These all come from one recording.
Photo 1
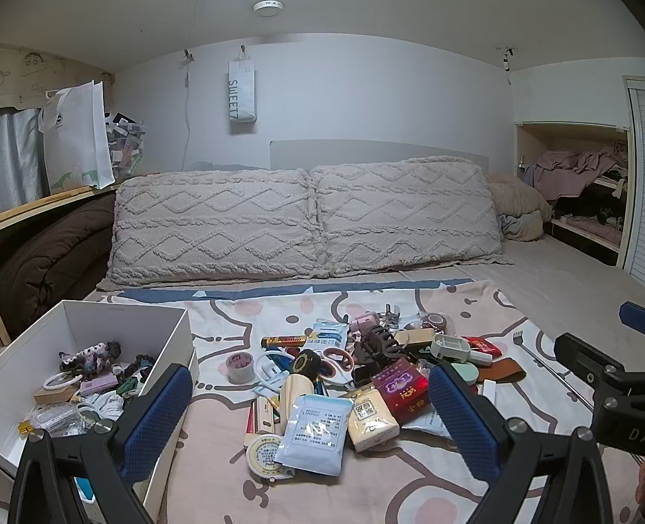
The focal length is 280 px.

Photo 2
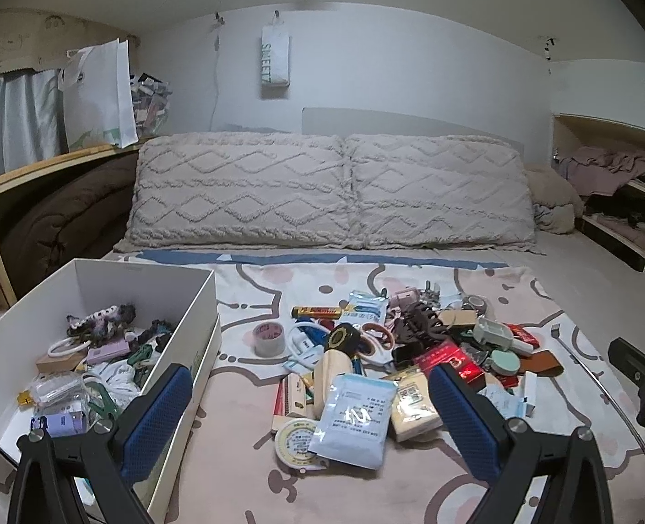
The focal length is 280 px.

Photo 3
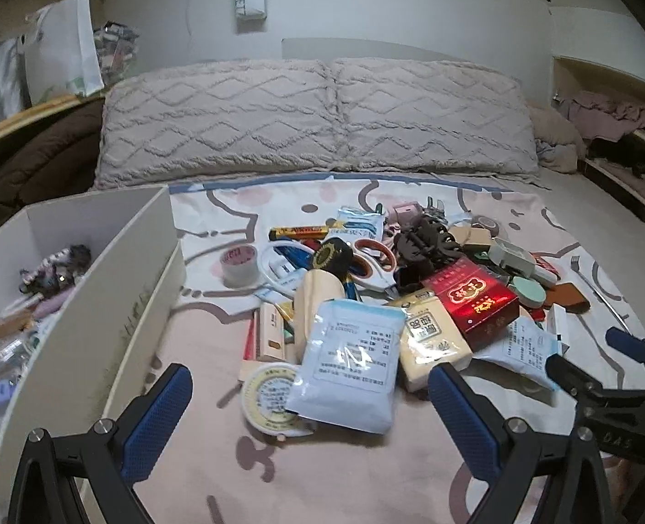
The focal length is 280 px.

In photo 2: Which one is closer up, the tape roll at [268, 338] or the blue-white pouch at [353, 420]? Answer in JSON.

{"estimate": "blue-white pouch"}

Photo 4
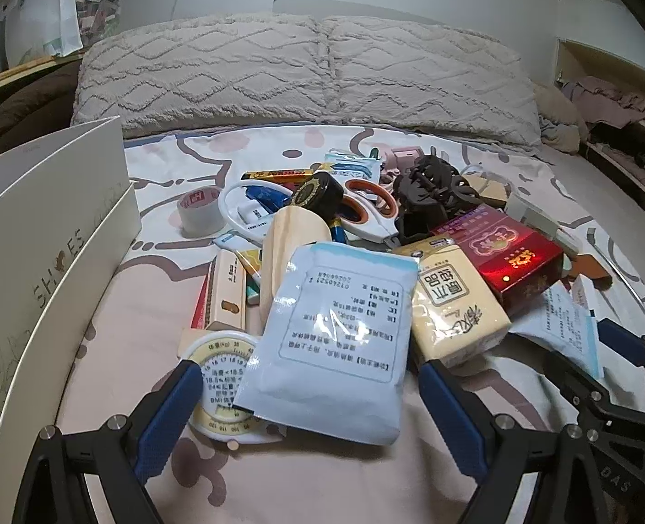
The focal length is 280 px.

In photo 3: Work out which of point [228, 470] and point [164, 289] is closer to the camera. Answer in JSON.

{"estimate": "point [228, 470]"}

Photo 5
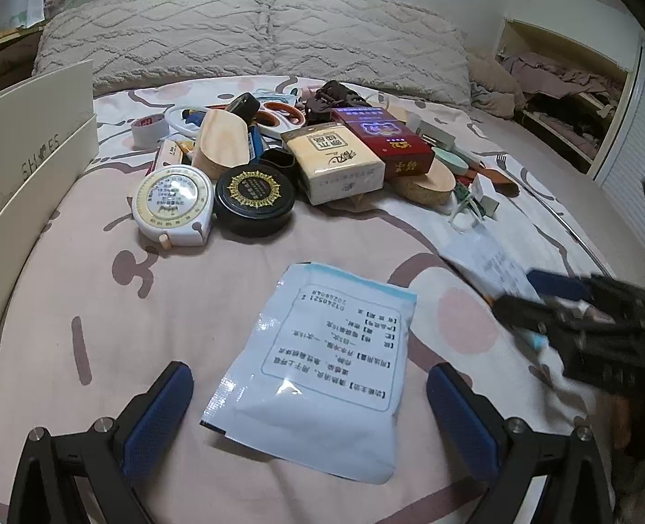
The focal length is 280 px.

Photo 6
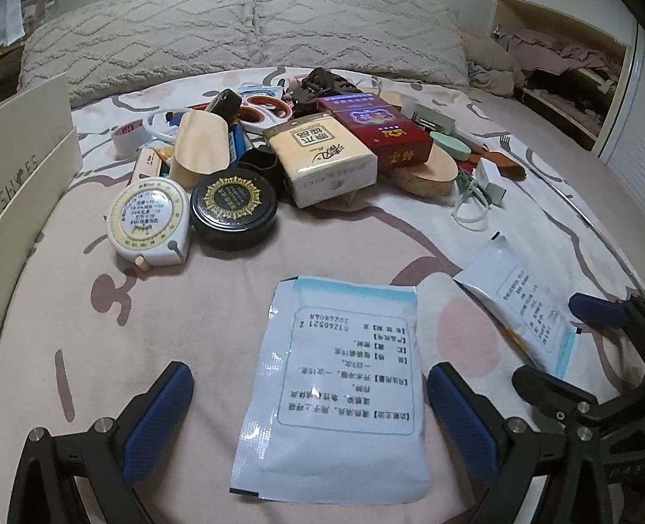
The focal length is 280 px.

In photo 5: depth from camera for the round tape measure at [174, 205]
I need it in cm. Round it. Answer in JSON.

{"estimate_cm": 14}

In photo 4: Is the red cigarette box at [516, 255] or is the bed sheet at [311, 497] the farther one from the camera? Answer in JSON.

{"estimate": "red cigarette box"}

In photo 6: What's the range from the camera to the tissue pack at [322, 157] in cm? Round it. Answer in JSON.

{"estimate_cm": 16}

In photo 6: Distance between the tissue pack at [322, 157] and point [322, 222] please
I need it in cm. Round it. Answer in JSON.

{"estimate_cm": 4}

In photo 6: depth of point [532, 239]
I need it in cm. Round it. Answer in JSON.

{"estimate_cm": 20}

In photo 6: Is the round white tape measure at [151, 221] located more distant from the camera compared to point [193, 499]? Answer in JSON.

{"estimate": true}

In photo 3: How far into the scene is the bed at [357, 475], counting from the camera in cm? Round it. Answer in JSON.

{"estimate_cm": 14}

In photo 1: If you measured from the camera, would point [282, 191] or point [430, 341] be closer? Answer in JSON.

{"estimate": "point [430, 341]"}

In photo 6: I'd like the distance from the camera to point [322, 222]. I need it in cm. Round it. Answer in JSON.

{"estimate_cm": 17}

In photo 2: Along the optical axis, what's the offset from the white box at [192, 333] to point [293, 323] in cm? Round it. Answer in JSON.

{"estimate_cm": 16}

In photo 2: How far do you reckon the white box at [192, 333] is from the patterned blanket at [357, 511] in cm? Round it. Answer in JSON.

{"estimate_cm": 24}

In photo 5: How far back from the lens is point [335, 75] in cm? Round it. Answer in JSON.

{"estimate_cm": 60}

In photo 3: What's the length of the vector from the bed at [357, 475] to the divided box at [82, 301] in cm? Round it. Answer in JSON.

{"estimate_cm": 20}

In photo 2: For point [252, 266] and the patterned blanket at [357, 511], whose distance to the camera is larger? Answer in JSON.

{"estimate": "point [252, 266]"}

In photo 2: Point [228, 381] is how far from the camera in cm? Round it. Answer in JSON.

{"estimate_cm": 31}

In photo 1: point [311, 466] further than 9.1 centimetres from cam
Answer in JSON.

{"estimate": true}

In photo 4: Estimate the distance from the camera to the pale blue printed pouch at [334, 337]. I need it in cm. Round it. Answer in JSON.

{"estimate_cm": 11}

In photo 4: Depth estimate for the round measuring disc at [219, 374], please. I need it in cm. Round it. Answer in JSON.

{"estimate_cm": 11}

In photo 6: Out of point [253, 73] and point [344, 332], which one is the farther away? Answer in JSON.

{"estimate": "point [253, 73]"}

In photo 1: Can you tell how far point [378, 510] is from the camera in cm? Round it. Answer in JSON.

{"estimate_cm": 19}

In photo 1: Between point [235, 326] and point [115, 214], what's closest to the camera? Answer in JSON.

{"estimate": "point [235, 326]"}

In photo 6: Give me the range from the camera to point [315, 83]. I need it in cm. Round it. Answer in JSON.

{"estimate_cm": 24}

